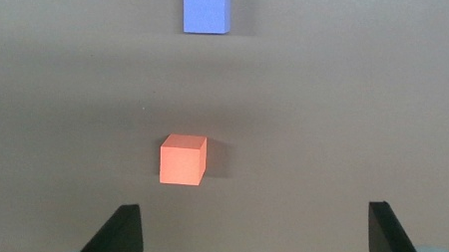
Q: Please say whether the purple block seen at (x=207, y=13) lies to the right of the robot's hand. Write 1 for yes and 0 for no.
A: 0
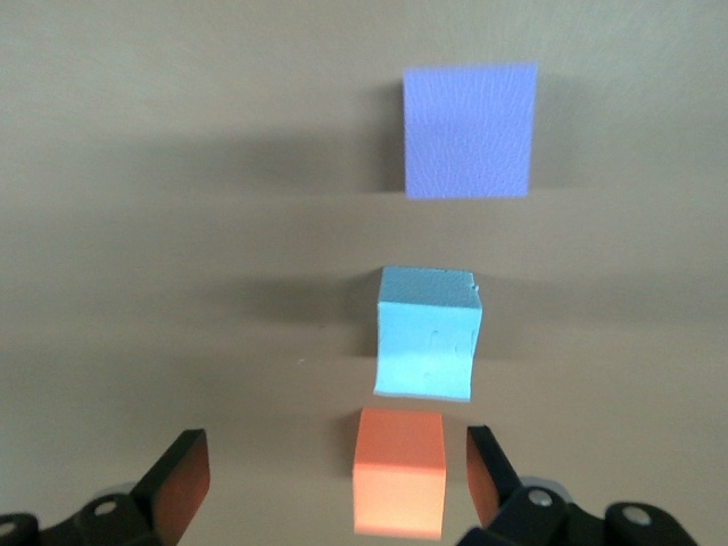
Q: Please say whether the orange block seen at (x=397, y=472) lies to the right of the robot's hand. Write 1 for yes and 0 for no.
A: 1
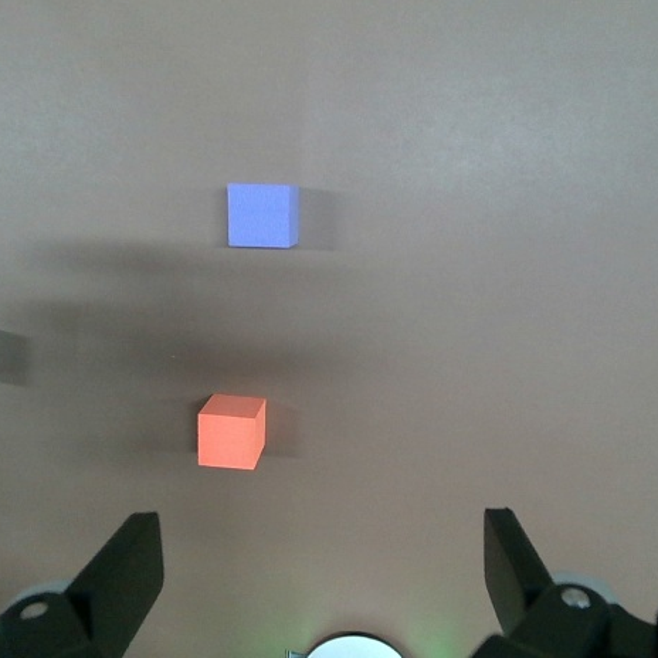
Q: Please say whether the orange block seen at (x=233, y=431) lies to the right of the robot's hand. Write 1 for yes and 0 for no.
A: 0
